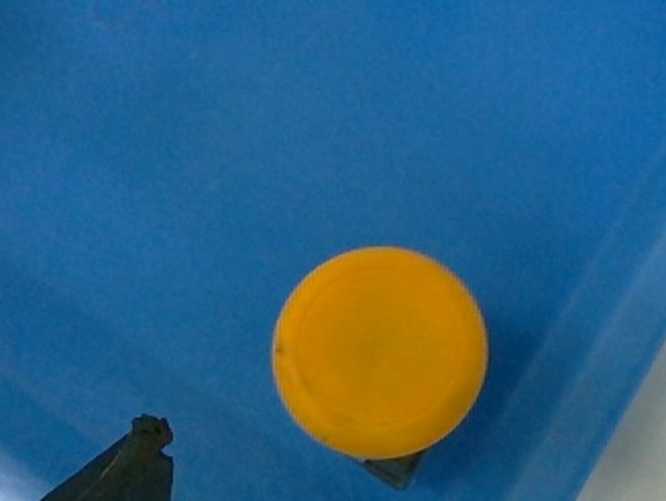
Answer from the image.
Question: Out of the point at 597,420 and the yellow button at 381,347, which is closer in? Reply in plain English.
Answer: The yellow button at 381,347 is the nearer one.

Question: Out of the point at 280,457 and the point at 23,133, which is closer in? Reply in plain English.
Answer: The point at 280,457 is the nearer one.

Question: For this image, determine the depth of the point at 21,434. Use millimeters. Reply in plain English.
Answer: Maybe 215 millimeters.

